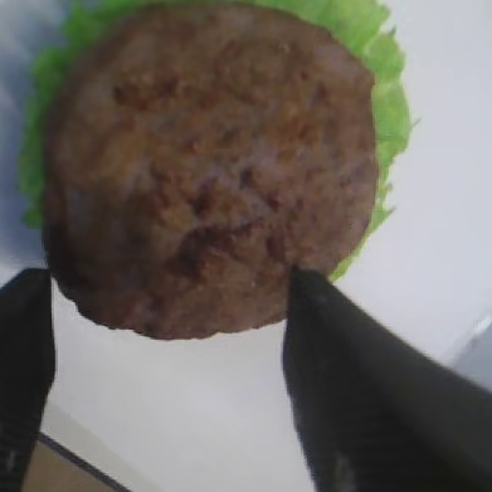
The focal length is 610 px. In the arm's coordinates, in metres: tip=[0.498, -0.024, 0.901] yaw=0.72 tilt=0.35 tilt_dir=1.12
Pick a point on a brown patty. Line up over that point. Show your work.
Brown patty: pixel (209, 165)
Spot straight below the gripper: (136, 270)
Error right in the picture ≈ 0.018 m
Error up in the picture ≈ 0.025 m
Picture right, in the arm's axes = (cos(yaw), sin(yaw)) = (cos(0.72), sin(0.72)) = (0.752, 0.659)
Picture up, in the arm's axes = (-sin(yaw), cos(yaw)) = (-0.659, 0.752)
Move = error right * picture right + error up * picture up = 0.018 * (0.752, 0.659) + 0.025 * (-0.659, 0.752) = (-0.003, 0.031) m
Goal = tip + move = (0.498, -0.024) + (-0.003, 0.031) = (0.495, 0.007) m
Distance to move = sqrt((-0.003)^2 + 0.031^2) = 0.031 m
Already lined up (within 0.02 m)? 0.031 >= 0.02, so no
